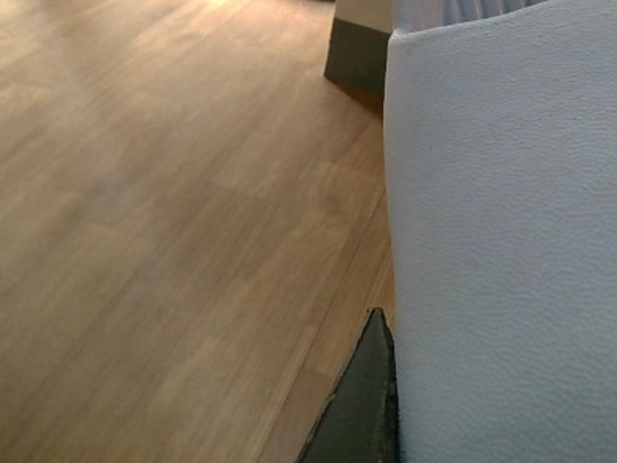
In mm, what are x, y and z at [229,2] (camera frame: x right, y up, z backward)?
(-169, 494, -1322)

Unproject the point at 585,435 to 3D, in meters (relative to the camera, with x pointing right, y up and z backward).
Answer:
(0.028, -0.021, -0.062)

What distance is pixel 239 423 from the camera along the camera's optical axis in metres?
0.618

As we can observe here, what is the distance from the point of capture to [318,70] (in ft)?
3.770

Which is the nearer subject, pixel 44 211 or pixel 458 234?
pixel 458 234

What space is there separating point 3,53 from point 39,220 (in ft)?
1.424

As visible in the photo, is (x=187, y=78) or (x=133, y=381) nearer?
(x=133, y=381)

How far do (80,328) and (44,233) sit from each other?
0.523 feet

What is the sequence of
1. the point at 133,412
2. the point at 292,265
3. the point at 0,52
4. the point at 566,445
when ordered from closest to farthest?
the point at 566,445 < the point at 133,412 < the point at 292,265 < the point at 0,52

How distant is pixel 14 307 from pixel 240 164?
35.6cm

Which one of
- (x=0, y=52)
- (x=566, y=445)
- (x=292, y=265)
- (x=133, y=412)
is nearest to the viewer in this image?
(x=566, y=445)

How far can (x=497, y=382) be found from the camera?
6.8cm

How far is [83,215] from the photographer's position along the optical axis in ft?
2.646

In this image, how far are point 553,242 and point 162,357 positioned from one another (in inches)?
25.02

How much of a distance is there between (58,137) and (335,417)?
0.932 metres

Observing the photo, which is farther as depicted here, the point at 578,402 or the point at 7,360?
the point at 7,360

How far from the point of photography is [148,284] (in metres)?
0.735

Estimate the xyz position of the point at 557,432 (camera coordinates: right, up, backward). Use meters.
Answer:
(0.026, -0.021, -0.063)

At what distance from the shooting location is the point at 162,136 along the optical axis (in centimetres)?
94.5

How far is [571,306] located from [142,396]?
0.616 m

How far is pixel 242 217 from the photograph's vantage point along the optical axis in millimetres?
831

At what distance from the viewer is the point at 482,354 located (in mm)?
70

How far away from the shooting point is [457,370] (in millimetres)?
72
